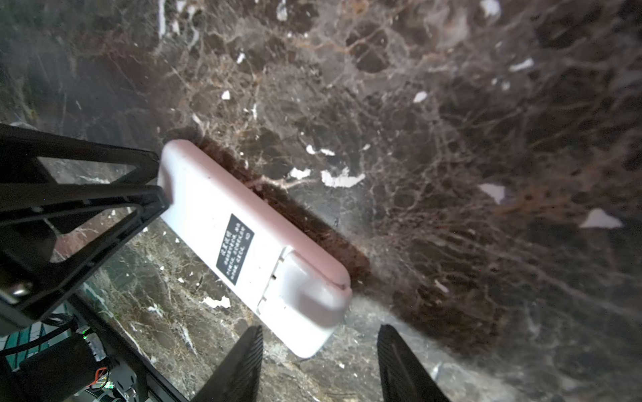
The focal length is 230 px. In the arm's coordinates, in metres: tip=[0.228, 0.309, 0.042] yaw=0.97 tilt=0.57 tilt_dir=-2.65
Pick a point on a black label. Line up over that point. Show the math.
Black label: at (237, 239)
Going straight down, the gripper lands at: (326, 323)
Offset right in the picture ≈ -0.051 m
Offset up in the picture ≈ 0.029 m
Picture right, in the arm's axes = (cos(yaw), sin(yaw)) = (cos(0.97), sin(0.97)) = (0.565, 0.825)
Picture up, in the arm's axes = (-sin(yaw), cos(yaw)) = (-0.825, 0.565)
Move = offset right × picture right + offset up × picture up = -0.051 × (0.565, 0.825) + 0.029 × (-0.825, 0.565) = (-0.053, -0.026) m
Target = tip + move = (0.228, 0.309) + (-0.053, -0.026) = (0.175, 0.283) m
Distance to move = √((-0.053)² + (-0.026)²) = 0.059 m
Lined up before moving (within 0.02 m)? 0.059 ≥ 0.02, so no
